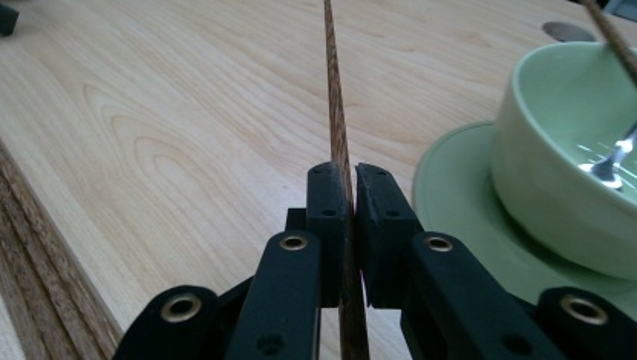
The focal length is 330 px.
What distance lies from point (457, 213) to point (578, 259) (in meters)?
0.055

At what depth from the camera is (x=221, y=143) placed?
0.209 metres

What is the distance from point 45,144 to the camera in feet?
0.658

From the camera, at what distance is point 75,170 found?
18.9 centimetres

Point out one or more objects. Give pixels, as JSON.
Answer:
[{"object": "bowl", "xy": [578, 164]}, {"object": "chopstick", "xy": [337, 150]}]

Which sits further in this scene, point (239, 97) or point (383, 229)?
point (239, 97)

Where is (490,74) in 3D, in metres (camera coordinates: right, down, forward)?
(0.144, -0.088, 0.277)

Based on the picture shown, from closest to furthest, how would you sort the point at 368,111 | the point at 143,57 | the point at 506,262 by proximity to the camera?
the point at 506,262 < the point at 368,111 < the point at 143,57

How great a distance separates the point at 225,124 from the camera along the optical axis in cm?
22.0

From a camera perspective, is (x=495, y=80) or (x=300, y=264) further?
(x=495, y=80)

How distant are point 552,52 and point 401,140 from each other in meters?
0.090

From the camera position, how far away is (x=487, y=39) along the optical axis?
12.47 inches

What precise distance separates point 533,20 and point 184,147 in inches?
14.66

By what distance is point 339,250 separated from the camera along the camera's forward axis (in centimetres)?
7.7

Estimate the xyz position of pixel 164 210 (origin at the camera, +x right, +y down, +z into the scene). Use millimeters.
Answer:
(-82, 16, 176)

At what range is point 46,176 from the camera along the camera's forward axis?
0.609ft

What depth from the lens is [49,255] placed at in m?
0.153

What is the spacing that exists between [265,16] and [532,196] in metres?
0.284
